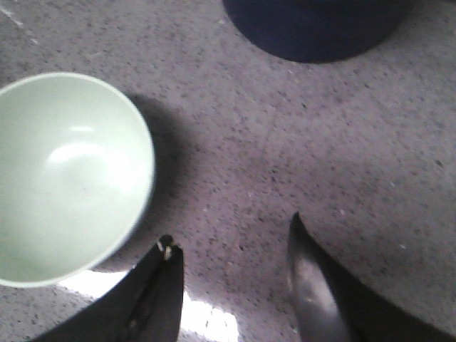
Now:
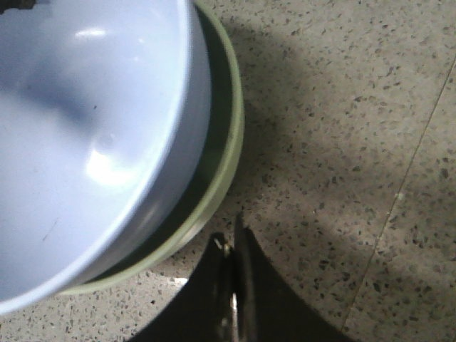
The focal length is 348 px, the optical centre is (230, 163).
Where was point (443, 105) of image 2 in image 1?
[271, 141]
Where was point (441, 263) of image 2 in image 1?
[273, 231]
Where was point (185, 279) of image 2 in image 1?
[123, 268]
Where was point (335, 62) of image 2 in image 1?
[209, 115]
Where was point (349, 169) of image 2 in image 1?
[222, 182]
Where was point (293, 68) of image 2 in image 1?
[184, 119]
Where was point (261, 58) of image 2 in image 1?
[162, 112]
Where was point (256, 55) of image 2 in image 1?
[158, 111]
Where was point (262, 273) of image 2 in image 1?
on the gripper
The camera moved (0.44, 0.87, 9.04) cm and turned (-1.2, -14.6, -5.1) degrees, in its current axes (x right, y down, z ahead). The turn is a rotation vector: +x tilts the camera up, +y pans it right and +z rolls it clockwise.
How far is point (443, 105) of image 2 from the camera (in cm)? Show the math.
Same point in image 1: (271, 141)
Lens distortion: small
Corrected for the turn = (271, 141) rotated by (1.2, 14.6, 5.1) degrees = (368, 140)
Shift in x = 368 - 443 = -75 px
Pixels from centre = 368 - 230 = 138 px
Depth = (focal length · move right - pixels from centre · move ahead) / shift = (348 · 0.44 - 138 · 9.04) / (-75) = (153.12 - 1247.52) / (-75) = -1094.4 / (-75) = 14.6 cm
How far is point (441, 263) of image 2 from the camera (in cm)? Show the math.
Same point in image 1: (273, 231)
Lens distortion: small
Corrected for the turn = (273, 231) rotated by (1.2, 14.6, 5.1) degrees = (361, 235)
Shift in x = 361 - 441 = -80 px
Pixels from centre = 361 - 230 = 131 px
Depth = (focal length · move right - pixels from centre · move ahead) / shift = (348 · 0.44 - 131 · 9.04) / (-80) = (153.12 - 1184.24) / (-80) = -1031.12 / (-80) = 12.9 cm
